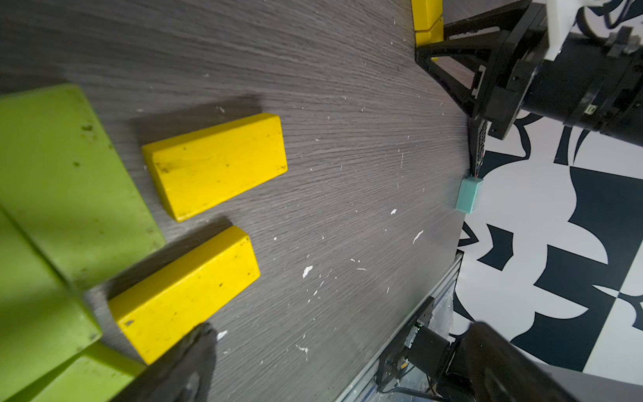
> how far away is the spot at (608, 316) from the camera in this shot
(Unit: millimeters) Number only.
504
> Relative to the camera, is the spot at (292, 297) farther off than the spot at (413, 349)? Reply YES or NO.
NO
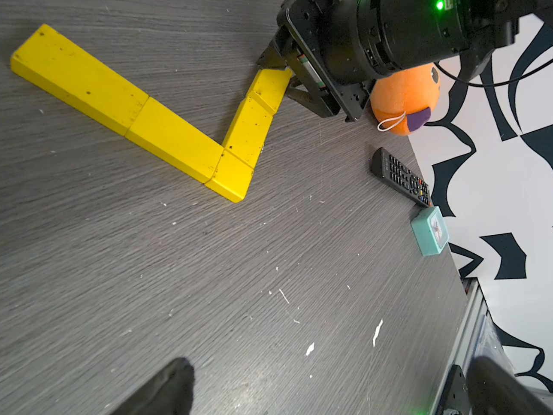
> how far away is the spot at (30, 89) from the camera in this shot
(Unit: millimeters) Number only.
199
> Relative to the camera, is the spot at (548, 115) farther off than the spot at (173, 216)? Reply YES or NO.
YES
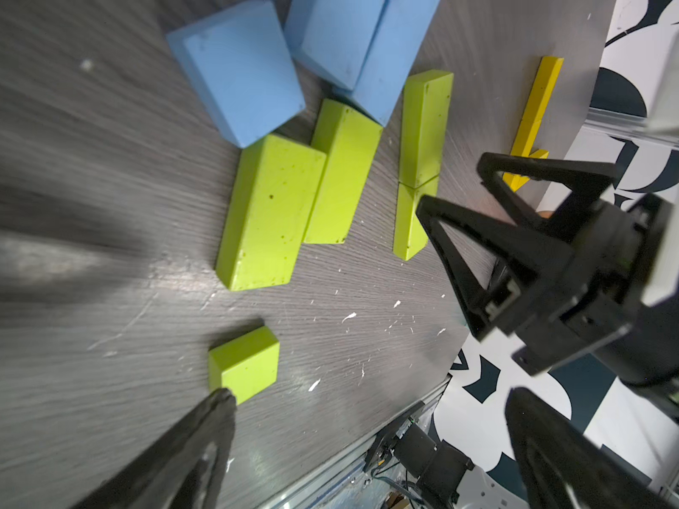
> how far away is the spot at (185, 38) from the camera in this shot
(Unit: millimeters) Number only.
76
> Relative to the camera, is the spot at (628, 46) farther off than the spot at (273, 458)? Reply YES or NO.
YES
